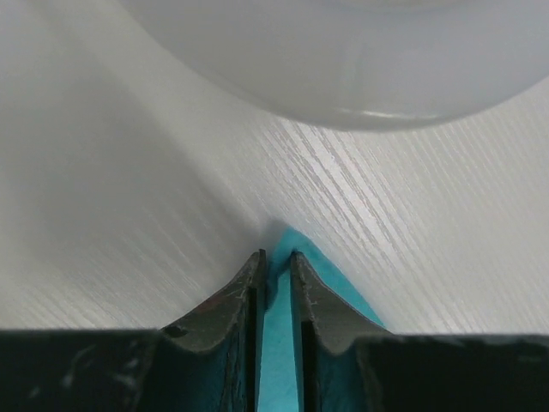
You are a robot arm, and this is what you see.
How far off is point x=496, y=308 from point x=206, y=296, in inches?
about 5.4 inches
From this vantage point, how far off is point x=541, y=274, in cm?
about 17.5 centimetres
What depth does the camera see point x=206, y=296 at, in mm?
about 151 millimetres
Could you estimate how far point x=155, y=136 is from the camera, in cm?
about 13.8 centimetres
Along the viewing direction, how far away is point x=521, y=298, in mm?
about 175 millimetres
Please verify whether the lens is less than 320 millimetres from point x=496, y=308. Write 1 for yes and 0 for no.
1
